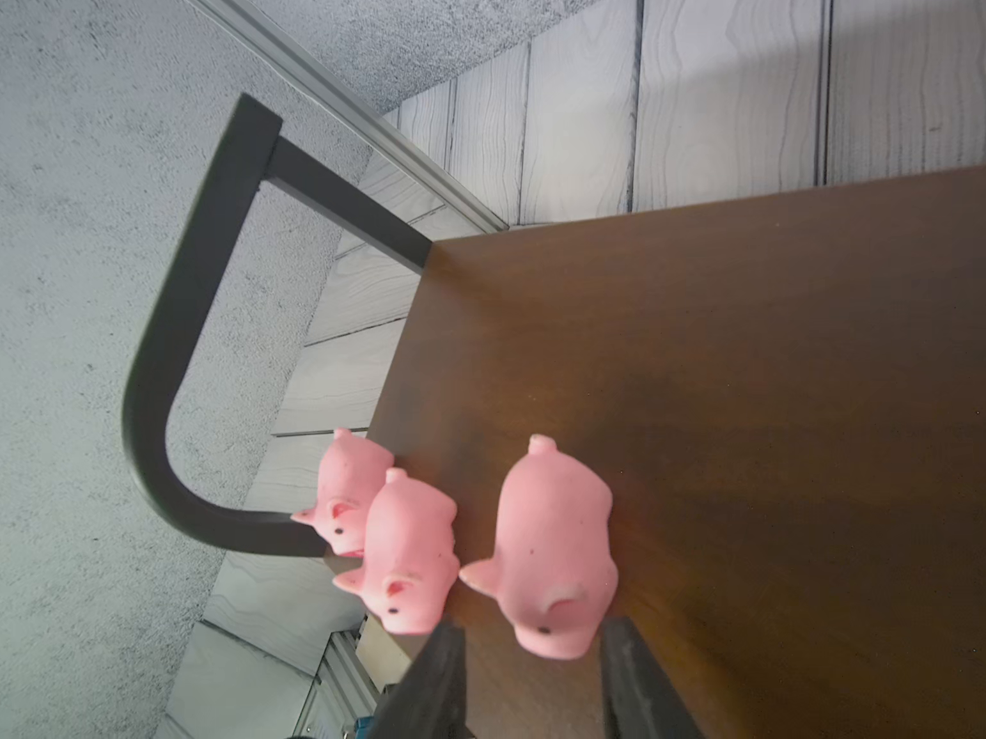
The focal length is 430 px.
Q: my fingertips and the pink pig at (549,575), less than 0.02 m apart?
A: Yes
